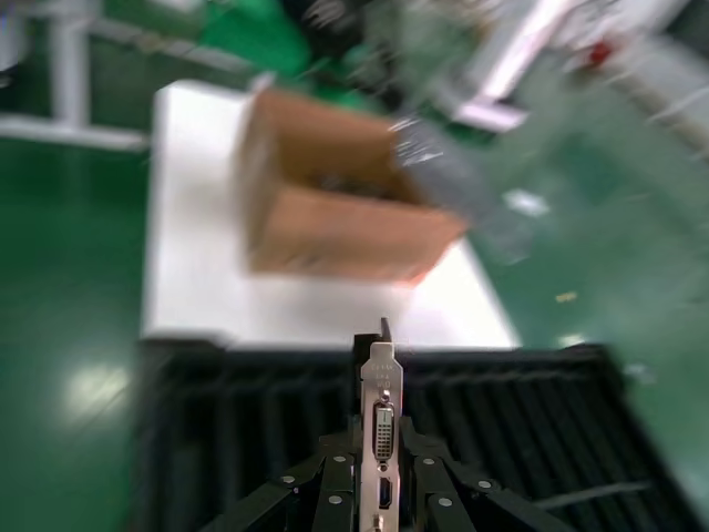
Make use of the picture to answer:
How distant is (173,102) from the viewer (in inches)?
33.09

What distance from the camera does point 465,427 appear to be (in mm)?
463

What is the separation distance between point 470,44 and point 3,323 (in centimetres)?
531.1

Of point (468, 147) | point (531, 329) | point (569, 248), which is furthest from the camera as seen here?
point (468, 147)

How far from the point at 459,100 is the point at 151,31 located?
2006mm

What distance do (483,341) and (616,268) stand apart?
257.9 cm

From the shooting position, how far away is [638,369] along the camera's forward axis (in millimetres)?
2201

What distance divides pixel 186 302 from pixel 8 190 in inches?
49.02

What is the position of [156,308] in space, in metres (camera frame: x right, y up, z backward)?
(-0.249, -0.050, -0.539)

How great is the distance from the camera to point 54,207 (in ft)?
4.596

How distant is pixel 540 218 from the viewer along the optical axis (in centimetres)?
283.4

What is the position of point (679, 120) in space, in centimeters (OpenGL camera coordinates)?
(423.8, 195.2, -563.2)

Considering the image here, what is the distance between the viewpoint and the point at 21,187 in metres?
1.402

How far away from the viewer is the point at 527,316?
6.940 feet

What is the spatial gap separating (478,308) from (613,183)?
378.2cm

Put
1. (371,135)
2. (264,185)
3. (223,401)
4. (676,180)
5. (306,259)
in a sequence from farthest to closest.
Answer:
(676,180)
(371,135)
(306,259)
(264,185)
(223,401)

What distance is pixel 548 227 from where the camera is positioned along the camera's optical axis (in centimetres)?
281.5

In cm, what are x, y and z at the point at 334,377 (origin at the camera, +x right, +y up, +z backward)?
(-2.2, -10.7, -42.8)

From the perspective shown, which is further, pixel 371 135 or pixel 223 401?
pixel 371 135

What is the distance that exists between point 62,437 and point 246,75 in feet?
7.255

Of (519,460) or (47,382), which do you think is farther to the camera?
(47,382)

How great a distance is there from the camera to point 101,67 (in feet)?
6.805

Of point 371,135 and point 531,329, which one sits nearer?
point 371,135
